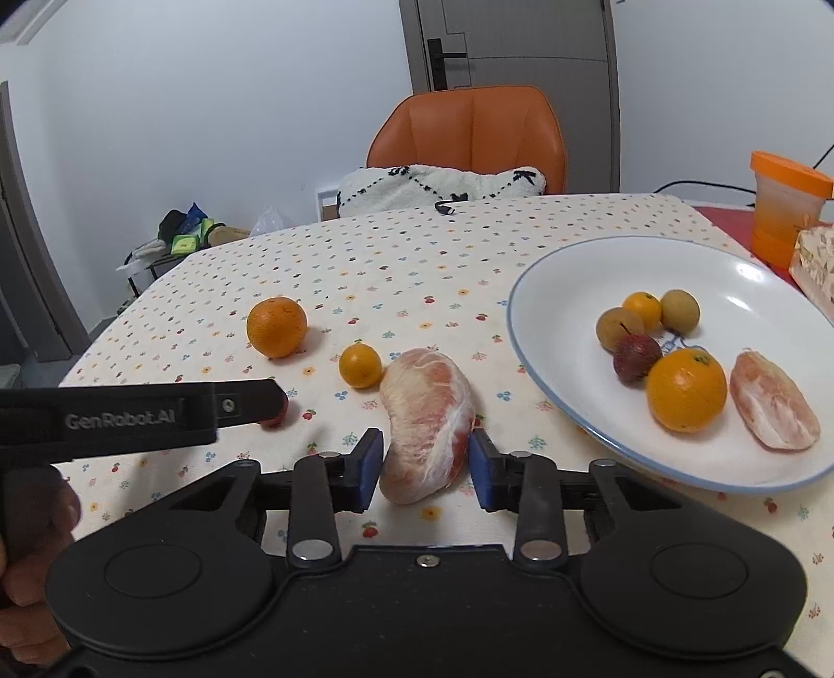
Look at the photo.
[request] the depth at the white plate? Round it.
[reply] 0.22 metres
[request] Would you mind estimating how wide the peeled pomelo segment at pixel <424, 391> is? Round it.
[reply] 0.03 metres
[request] If you measured straight from the peeled pomelo segment at pixel <424, 391> to the white plate at pixel <557, 302> with a ruler, what would you get? Round it.
[reply] 0.11 metres
[request] depth of the peeled pomelo segment at pixel <424, 391>
Round it.
[reply] 0.15 metres
